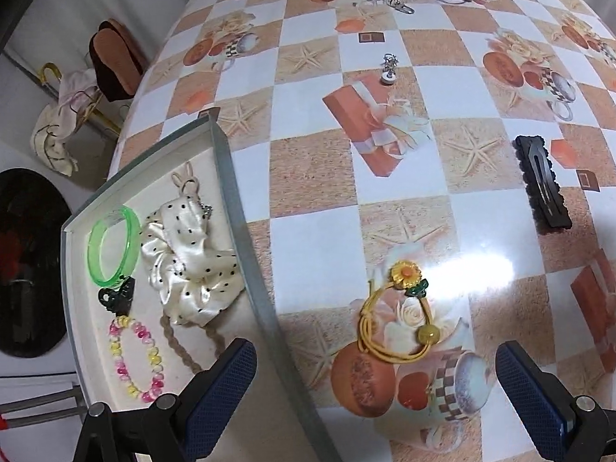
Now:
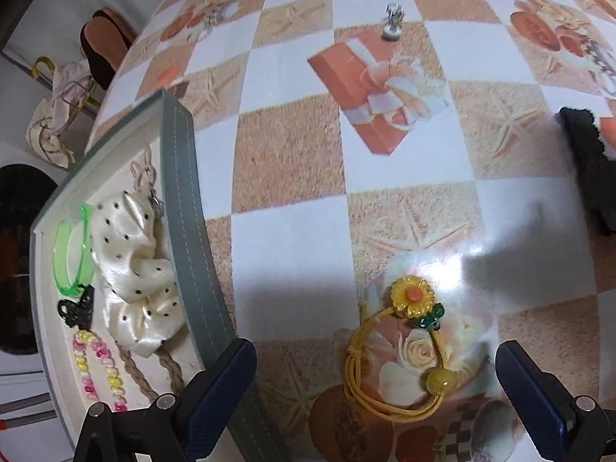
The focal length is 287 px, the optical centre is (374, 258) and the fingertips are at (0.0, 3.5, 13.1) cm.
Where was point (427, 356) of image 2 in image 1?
[418, 317]
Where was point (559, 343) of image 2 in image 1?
[516, 310]
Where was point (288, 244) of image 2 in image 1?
[316, 240]
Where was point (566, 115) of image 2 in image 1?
[520, 142]
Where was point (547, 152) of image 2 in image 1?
[504, 171]
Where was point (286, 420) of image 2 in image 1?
[312, 375]
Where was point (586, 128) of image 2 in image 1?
[537, 151]
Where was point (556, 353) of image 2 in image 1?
[514, 317]
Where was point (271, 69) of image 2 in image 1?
[294, 104]
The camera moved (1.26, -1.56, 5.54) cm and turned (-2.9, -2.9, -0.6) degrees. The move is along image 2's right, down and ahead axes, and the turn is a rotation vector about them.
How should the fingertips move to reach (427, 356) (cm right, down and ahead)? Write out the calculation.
Match in image 1: (418, 317)
Lens distortion: small
Corrected for the turn = (418, 317) rotated by (2.9, 2.9, 0.6) degrees = (432, 303)
Parallax in y = 303 − 356 = -53 px
Pixels from centre = 303 − 258 = 45 px
Depth = (focal length × move down − pixels from centre × move ahead) / parallax = (287 × (-1.56) − 45 × 5.54) / (-53) = (-447.72 − 249.3) / (-53) = -697.02 / (-53) = 13.2 cm
Right of the camera ≈ 2.6 cm
Down from the camera ≈ 4.8 cm
From the fingertips = (right, down, depth) − fingertips = (2.6, 4.8, 13.2) − (0.0, 3.5, 13.1) = (2.6, 1.3, 0.1) cm
Would the fingertips close on that exact spot? maybe
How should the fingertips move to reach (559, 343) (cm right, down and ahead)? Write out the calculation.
Match in image 1: (516, 310)
Lens distortion: too large to triangulate
Depth by eye ≈ 12.0 cm
Right of the camera ≈ 9.5 cm
Down from the camera ≈ 4.4 cm
From the fingertips = (right, down, depth) − fingertips = (9.5, 4.4, 12.0) − (0.0, 3.5, 13.1) = (9.5, 0.9, -1.1) cm
Would the fingertips close on that exact spot? no
